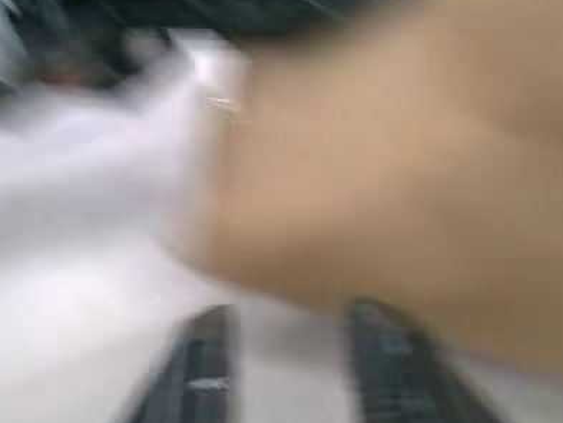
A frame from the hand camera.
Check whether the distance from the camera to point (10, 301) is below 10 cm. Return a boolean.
False
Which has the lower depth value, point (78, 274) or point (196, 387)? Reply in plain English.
Checking point (78, 274) against point (196, 387), the one with less depth is point (196, 387).
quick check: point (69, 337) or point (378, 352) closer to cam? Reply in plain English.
Of point (69, 337) and point (378, 352), the shallower in depth is point (378, 352).
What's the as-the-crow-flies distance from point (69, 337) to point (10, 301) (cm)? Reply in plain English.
The actual distance between point (69, 337) and point (10, 301) is close to 3.2 cm.
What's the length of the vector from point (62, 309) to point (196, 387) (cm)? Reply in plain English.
The 3D distance between point (62, 309) and point (196, 387) comes to 12.8 cm.
